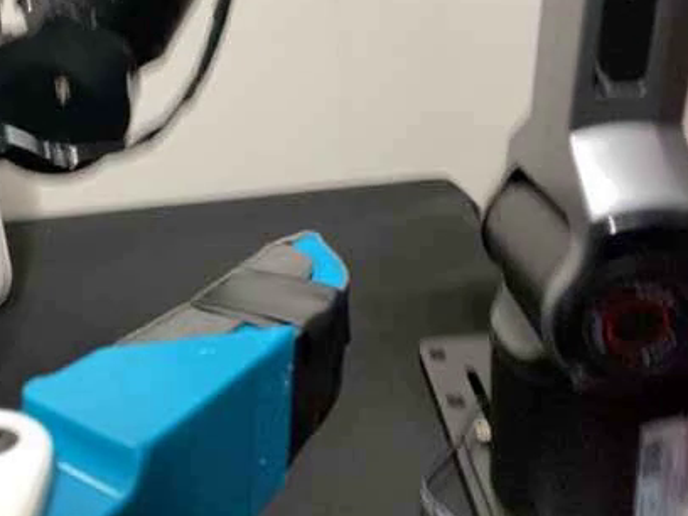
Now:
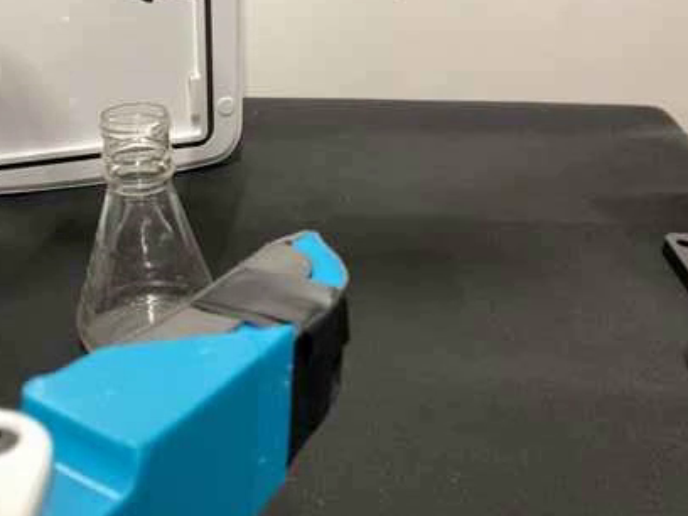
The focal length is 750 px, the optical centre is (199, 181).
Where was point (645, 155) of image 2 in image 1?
[421, 240]
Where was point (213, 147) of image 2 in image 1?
out of view
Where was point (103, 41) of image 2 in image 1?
out of view
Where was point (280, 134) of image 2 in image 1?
[70, 260]
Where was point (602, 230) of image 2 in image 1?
[365, 345]
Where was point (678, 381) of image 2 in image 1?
out of view
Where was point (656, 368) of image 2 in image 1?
out of view
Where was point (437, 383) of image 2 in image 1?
out of view
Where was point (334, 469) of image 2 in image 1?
out of view
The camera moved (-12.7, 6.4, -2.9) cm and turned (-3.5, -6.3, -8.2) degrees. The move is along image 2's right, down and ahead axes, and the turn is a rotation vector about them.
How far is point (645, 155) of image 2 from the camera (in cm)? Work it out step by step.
Same point in image 1: (421, 240)
Lens distortion: too large to triangulate
Depth ≈ 65.0 cm
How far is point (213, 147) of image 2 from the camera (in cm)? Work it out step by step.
Same point in image 1: out of view, so can't triangulate
Depth ≈ 65.3 cm
